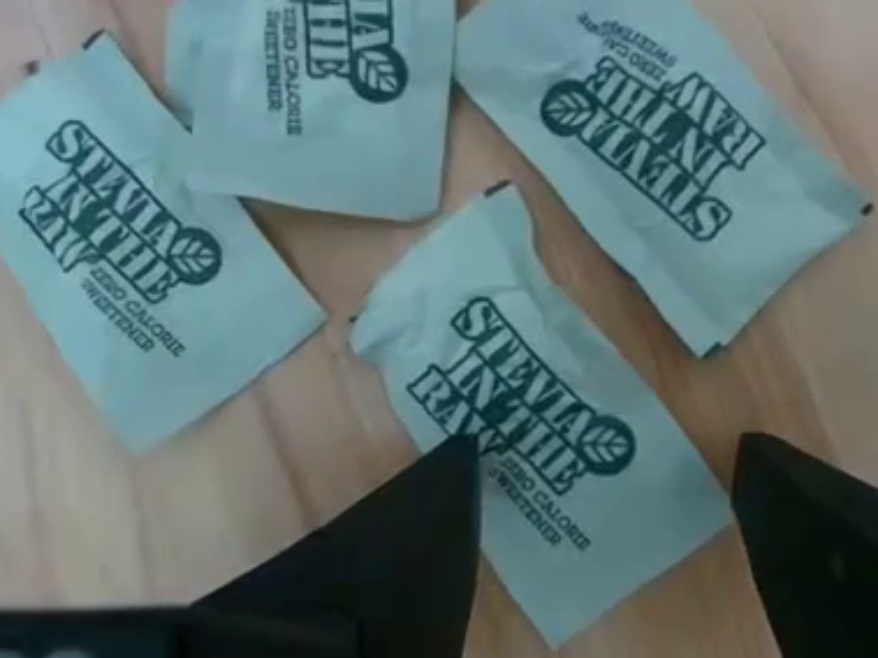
Would it be a mistake to describe the green packet near (170, 304) as being to the right of the green-and-white Stevia packet near (603, 75) in this photo?
yes
In a Cartesian frame with y pointing up over the image, would subtracting the y of the green packet near (170, 304) from the y of the green-and-white Stevia packet near (603, 75) give a negative or positive number?
positive
If someone blew on the green-and-white Stevia packet near (603, 75) from the side facing away from the middle of the photo, which way would it drift in the image, right or left?
left
